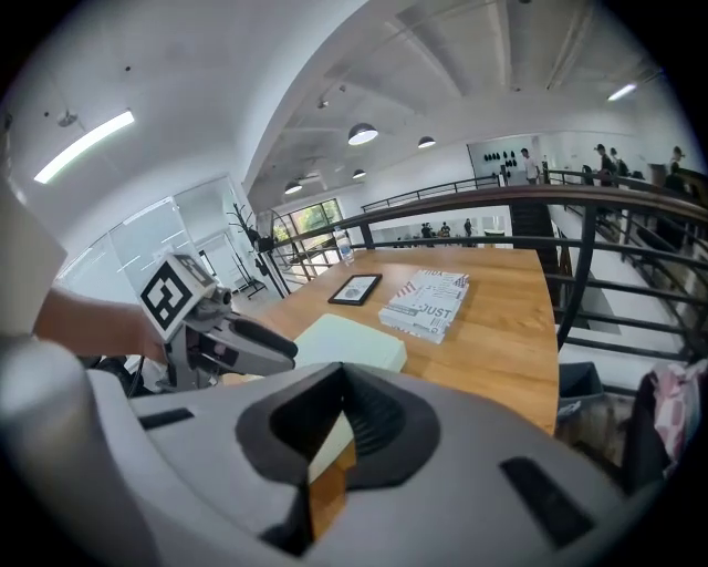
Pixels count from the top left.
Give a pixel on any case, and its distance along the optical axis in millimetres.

x=354, y=338, 362 mm

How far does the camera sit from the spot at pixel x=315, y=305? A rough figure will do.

679 mm

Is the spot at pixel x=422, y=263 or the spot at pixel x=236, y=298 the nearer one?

the spot at pixel x=422, y=263

